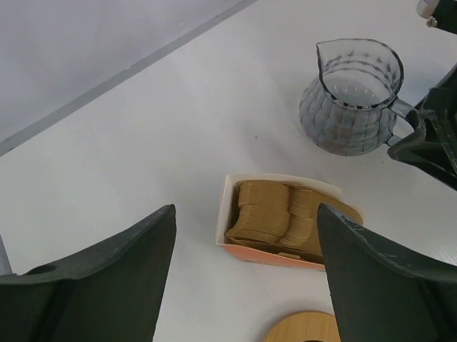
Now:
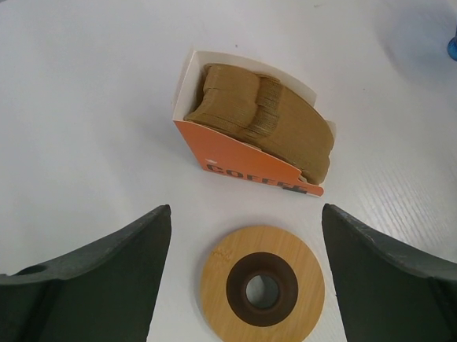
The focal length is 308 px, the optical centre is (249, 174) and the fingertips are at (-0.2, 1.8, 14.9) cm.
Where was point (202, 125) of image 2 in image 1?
[243, 244]
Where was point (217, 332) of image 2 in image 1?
out of view
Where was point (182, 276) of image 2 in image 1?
out of view
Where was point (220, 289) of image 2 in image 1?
out of view
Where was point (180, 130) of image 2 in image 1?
[223, 248]
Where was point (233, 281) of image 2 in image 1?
out of view
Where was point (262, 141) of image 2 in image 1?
[298, 246]
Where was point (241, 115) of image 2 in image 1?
[275, 225]
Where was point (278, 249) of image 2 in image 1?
[325, 336]
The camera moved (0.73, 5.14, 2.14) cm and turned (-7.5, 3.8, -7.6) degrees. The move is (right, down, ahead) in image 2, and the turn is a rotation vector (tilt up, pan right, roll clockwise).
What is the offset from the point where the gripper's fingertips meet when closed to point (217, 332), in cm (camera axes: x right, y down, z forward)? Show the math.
Match in image 1: out of view, so can't triangulate
Depth by eye ≈ 28.9 cm
Right of the camera = (x − centre x) × depth ÷ focal length = (217 − 249) × 28.9 ÷ 308 = -3.0 cm
Down from the camera = (y − centre y) × depth ÷ focal length = (332 − 174) × 28.9 ÷ 308 = 14.8 cm
Offset = (right, down, depth) − fingertips = (-3.0, 14.8, 28.9) − (-0.2, 1.8, 14.9) = (-2.8, 13.0, 14.0) cm
Between the fingers? no
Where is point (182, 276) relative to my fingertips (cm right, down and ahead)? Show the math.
Match in image 1: out of view, so can't triangulate
Depth by eye ≈ 30.6 cm
Right of the camera = (x − centre x) × depth ÷ focal length = (182 − 249) × 30.6 ÷ 308 = -6.7 cm
Down from the camera = (y − centre y) × depth ÷ focal length = (276 − 174) × 30.6 ÷ 308 = 10.1 cm
Offset = (right, down, depth) − fingertips = (-6.7, 10.1, 30.6) − (-0.2, 1.8, 14.9) = (-6.5, 8.3, 15.7) cm
Between the fingers? no
